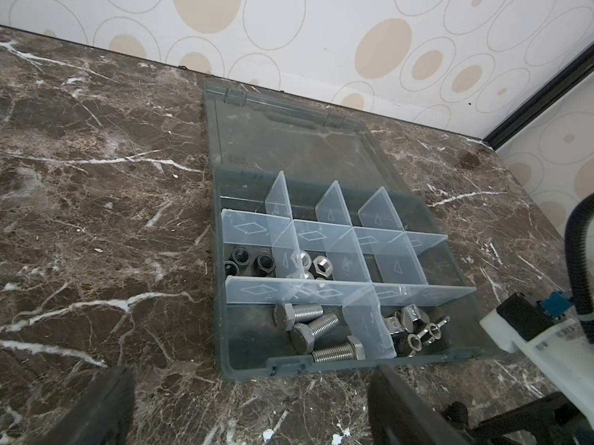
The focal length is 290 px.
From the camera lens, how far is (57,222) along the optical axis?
0.810ft

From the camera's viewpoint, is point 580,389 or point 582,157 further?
point 582,157

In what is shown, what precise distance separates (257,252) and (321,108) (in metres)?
0.34

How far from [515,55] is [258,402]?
2.580 feet

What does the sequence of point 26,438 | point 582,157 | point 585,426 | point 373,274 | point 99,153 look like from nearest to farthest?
point 26,438 < point 585,426 < point 99,153 < point 373,274 < point 582,157

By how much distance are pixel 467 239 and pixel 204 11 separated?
542mm

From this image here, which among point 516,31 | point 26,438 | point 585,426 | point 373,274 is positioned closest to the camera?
point 26,438

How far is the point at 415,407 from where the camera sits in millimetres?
81

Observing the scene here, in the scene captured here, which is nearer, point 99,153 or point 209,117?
point 99,153

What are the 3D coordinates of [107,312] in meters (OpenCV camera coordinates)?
(-0.163, 0.073, 0.231)

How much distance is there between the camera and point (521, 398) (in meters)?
0.39

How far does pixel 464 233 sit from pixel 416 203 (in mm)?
146

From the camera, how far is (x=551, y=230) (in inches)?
26.38

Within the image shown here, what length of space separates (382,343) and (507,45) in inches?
25.88

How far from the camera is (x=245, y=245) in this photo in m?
0.33

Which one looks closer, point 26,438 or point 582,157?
point 26,438

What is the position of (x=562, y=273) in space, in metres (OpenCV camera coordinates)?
(0.450, 0.082, 0.591)

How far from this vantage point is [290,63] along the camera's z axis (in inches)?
21.57

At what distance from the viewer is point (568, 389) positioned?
255 millimetres

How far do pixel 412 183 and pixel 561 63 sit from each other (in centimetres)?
47.3

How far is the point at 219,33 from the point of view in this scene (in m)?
0.47

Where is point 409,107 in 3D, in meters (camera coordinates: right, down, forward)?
(0.245, -0.244, 0.706)

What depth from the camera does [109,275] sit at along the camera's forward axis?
0.25 m
